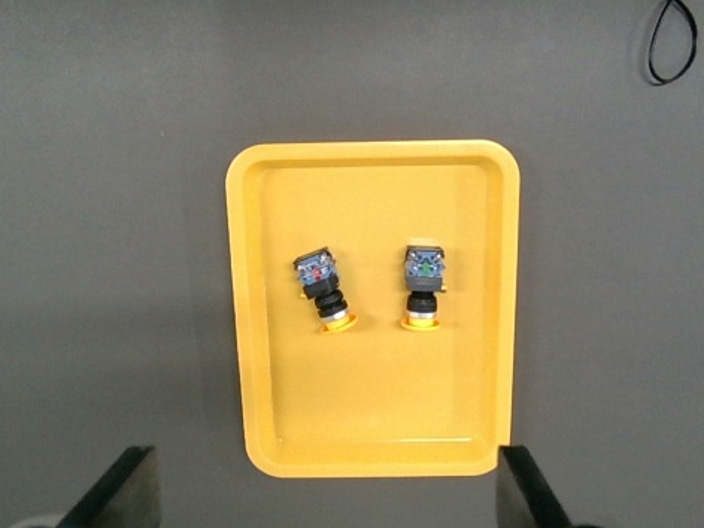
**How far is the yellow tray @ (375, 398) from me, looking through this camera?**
23.3 inches

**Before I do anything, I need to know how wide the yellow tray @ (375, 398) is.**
10.3 inches

